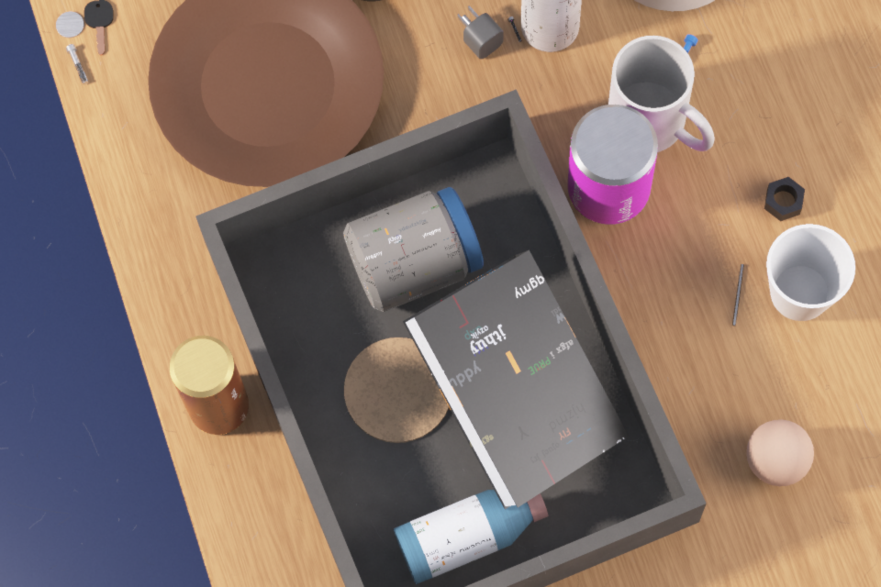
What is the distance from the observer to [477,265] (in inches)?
82.68

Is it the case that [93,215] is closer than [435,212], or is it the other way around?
[435,212]

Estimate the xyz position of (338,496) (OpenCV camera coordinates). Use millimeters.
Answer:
(-88, 175, 2090)

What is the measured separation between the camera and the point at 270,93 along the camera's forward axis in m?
2.201

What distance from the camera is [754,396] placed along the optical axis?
6.927ft

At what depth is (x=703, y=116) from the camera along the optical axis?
6.881 ft

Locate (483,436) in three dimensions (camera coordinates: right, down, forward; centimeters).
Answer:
(3.5, 11.8, 200.8)

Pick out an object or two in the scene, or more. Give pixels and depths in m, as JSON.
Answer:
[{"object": "nut", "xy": [784, 187], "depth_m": 2.157}, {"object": "charger", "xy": [482, 34], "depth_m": 2.179}]

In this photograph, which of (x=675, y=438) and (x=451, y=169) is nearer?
(x=675, y=438)

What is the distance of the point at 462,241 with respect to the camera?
2079 mm

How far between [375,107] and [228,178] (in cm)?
14.6

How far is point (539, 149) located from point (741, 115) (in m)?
0.208

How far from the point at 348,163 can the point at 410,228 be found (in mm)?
84

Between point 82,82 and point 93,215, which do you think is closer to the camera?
point 82,82

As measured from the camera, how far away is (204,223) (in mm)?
2090

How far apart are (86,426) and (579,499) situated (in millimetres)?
1036

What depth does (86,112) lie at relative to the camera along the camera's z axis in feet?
7.231

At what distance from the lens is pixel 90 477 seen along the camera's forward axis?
9.659 feet
